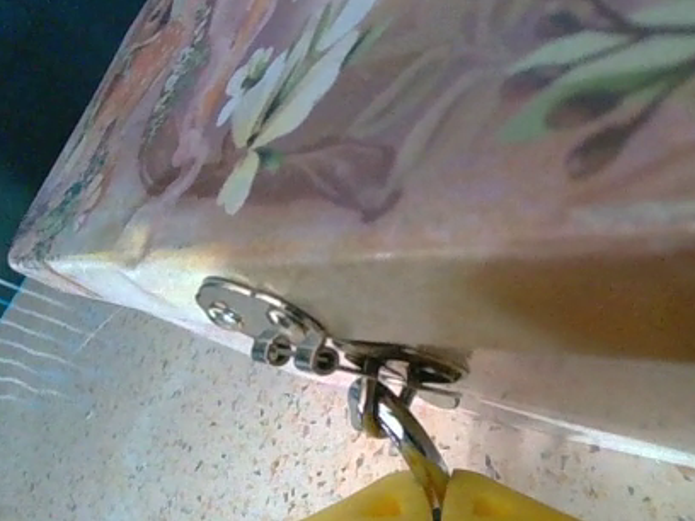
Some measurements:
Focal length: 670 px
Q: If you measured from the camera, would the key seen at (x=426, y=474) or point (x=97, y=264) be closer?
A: the key seen at (x=426, y=474)
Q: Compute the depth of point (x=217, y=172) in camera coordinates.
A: approx. 83 millimeters
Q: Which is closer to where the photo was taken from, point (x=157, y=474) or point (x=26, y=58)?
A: point (x=157, y=474)
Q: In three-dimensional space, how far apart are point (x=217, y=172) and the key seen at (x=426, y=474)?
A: approx. 46 millimeters
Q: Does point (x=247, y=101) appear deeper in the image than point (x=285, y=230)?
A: yes
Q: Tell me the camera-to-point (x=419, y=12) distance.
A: approx. 62 millimeters
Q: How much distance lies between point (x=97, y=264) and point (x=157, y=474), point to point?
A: approx. 170 millimeters
